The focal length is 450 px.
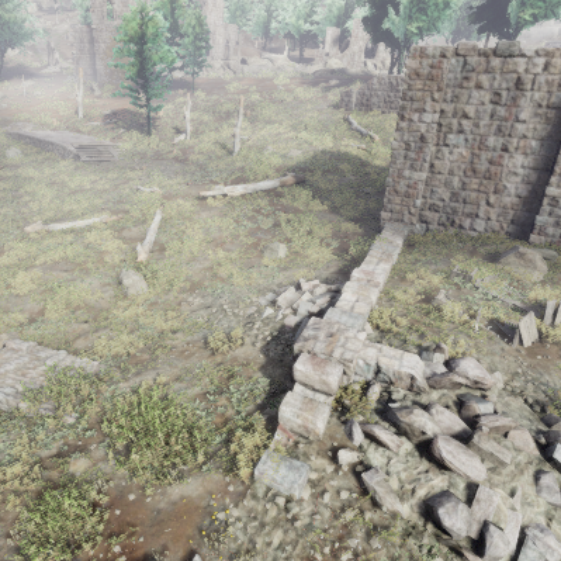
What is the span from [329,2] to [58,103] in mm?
52797

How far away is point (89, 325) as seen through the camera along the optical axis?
42.9 ft

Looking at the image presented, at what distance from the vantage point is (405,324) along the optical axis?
11.4 metres

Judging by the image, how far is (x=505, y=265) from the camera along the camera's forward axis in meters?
14.6

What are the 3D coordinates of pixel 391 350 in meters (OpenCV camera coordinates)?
(2.28, 1.48, 9.68)

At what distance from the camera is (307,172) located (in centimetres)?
2365

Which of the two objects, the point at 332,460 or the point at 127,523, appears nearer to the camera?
the point at 127,523

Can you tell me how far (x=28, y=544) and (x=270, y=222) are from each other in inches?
570

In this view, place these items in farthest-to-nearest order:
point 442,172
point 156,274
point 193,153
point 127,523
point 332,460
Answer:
point 193,153
point 442,172
point 156,274
point 332,460
point 127,523

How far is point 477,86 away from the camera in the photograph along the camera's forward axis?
50.5 ft

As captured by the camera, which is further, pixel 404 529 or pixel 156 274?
pixel 156 274

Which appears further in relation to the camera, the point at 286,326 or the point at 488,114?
the point at 488,114

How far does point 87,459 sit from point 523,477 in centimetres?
761

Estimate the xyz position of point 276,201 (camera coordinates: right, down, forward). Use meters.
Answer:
(-0.29, -3.69, 21.20)

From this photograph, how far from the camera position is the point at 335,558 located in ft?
22.6

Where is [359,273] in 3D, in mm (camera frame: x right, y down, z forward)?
(2171, -194, 13023)

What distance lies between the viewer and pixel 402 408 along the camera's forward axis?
27.8 ft

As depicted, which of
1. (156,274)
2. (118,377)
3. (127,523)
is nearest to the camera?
(127,523)

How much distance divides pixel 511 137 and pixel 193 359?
499 inches

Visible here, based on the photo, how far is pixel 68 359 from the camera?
10.9 metres

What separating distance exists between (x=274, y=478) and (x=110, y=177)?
23.9 meters

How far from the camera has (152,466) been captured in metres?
7.98

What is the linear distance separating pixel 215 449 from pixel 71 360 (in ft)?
15.7
